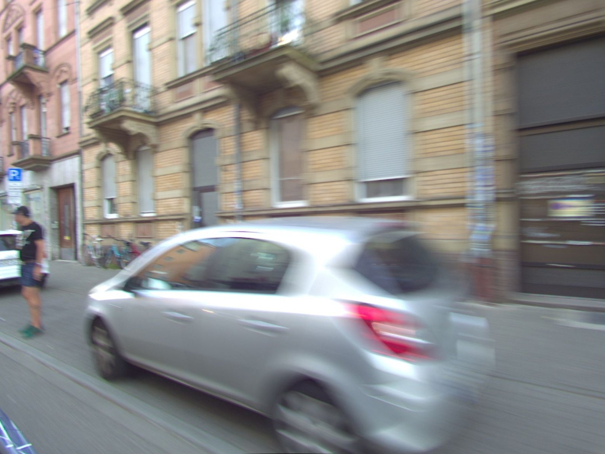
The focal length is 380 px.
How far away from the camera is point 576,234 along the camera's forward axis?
18.1ft

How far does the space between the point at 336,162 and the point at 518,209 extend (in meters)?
3.26

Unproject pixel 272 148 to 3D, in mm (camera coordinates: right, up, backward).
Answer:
(-711, 1765, -8651)

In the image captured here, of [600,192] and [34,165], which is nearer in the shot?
[600,192]

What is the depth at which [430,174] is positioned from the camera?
253 inches

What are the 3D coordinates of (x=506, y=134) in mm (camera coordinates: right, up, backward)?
(3082, 1366, -5810)

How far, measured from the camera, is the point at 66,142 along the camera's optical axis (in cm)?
1454

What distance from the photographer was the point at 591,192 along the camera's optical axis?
212 inches

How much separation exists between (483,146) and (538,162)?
2.60ft

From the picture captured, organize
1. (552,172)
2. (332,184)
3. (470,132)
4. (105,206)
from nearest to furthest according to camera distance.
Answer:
(552,172) < (470,132) < (332,184) < (105,206)

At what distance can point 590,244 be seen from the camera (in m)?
5.38

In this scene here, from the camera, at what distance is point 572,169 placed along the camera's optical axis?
18.2 ft

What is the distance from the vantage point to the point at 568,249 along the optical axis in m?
5.58

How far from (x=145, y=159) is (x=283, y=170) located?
545 cm

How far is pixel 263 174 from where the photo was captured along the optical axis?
8632 mm

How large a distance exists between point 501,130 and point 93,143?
12.8 metres

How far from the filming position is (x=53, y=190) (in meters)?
15.7

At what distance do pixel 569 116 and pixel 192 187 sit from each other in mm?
8482

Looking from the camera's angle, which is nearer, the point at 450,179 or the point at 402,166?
the point at 450,179

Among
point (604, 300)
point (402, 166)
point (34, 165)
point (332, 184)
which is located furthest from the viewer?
point (34, 165)

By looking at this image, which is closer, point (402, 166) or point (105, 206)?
point (402, 166)

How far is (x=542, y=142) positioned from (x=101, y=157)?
12977mm

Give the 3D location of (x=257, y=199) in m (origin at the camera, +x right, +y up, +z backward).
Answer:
(-1.05, 0.61, -8.74)
